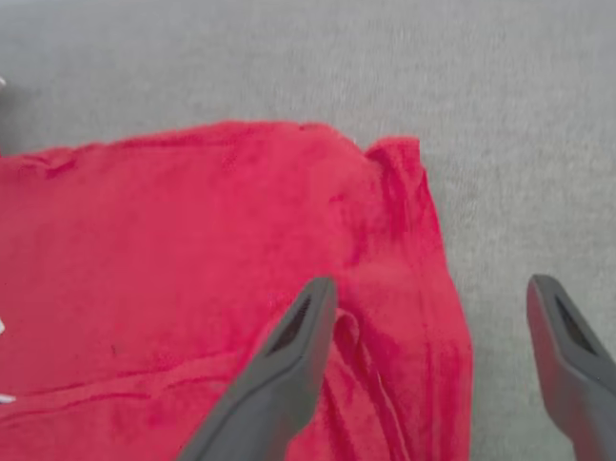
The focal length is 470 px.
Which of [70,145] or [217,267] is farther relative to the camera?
[70,145]

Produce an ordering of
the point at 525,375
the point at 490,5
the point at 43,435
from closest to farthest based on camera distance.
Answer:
the point at 525,375 < the point at 43,435 < the point at 490,5

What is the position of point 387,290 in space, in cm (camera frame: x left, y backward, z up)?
(-3.1, -18.9, -2.4)

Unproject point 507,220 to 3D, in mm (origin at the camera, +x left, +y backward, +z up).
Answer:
(-89, -199, 5)

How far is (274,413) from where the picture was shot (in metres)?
0.076

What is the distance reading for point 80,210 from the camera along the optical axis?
0.919 ft

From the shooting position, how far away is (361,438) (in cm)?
16.7

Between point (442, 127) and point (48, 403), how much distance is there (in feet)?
0.724

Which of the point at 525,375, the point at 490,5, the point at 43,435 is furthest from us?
the point at 490,5

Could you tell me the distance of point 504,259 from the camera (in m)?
0.192

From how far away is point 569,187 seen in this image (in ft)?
0.649

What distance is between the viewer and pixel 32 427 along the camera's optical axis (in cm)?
22.8

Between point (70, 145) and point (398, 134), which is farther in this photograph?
point (70, 145)

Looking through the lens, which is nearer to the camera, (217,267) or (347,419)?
(347,419)

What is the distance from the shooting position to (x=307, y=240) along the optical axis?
222 mm

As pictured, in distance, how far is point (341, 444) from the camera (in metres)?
0.170

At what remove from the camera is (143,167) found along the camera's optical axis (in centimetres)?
28.0

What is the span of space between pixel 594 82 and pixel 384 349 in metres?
0.179

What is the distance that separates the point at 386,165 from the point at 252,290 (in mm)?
83

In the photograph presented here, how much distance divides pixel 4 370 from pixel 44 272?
48mm

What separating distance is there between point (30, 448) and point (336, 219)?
161 millimetres

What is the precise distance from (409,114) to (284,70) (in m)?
0.088

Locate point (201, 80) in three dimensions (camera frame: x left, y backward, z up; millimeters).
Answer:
(63, -312, 91)
